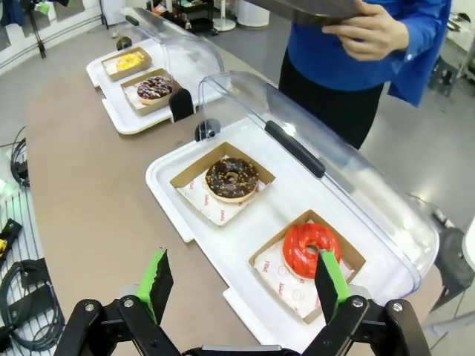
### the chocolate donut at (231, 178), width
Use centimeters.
Around 9.2 cm.

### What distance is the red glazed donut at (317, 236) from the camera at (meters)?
Around 0.400 m.

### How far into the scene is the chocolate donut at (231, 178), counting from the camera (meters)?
Around 0.478 m.

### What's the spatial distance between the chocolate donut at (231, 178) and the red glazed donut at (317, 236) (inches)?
Around 7.1 in.

